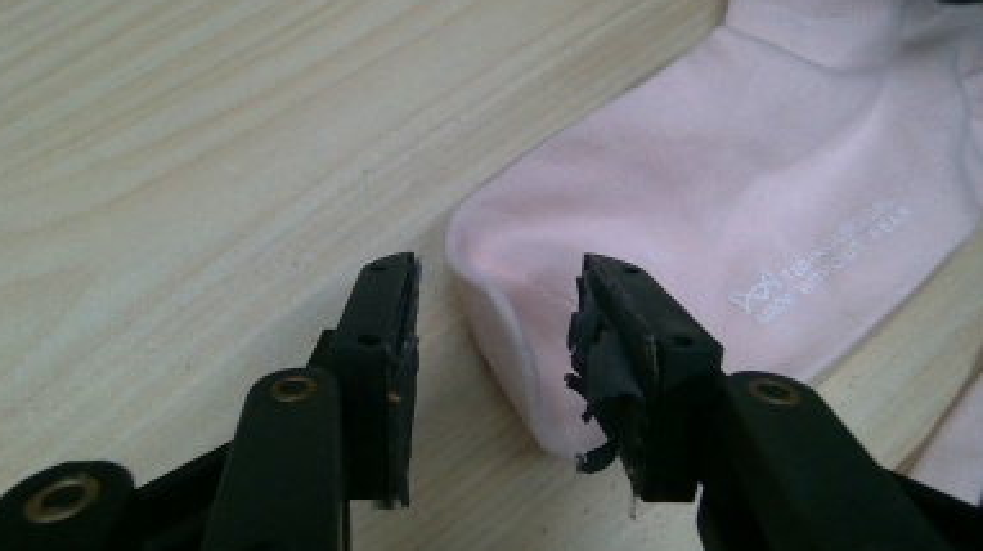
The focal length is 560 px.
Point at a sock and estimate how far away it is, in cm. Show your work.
Pixel: (780, 176)
Opposite edges: (643, 85), (860, 333)
Apparent size = √((860 - 643)² + (333 - 85)²) = 330 px
Physical size ≈ 8.0 cm
Depth = focal length · physical size / apparent size = 560 · 8.0 / 330 = 13.6 cm
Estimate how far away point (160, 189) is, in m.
0.134
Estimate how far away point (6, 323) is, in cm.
12.3
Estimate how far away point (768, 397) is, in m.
0.068
